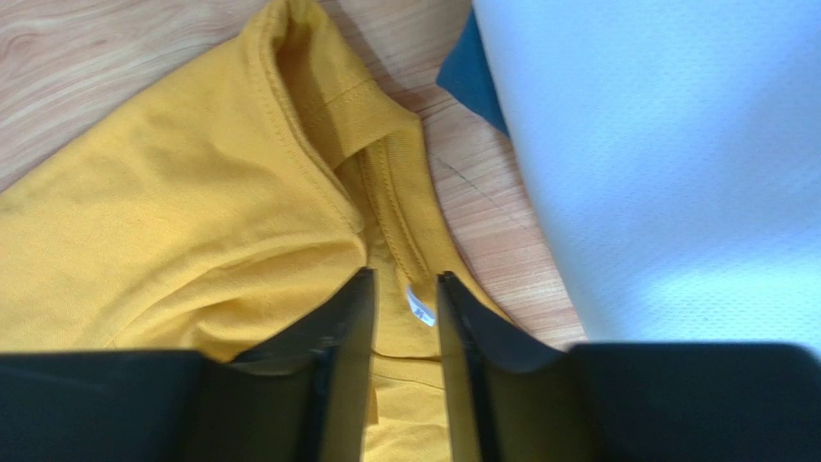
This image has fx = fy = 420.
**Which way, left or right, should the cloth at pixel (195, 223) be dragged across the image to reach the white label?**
right

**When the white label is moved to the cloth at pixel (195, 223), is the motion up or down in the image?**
up

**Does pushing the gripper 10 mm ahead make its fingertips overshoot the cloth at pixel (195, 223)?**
nope

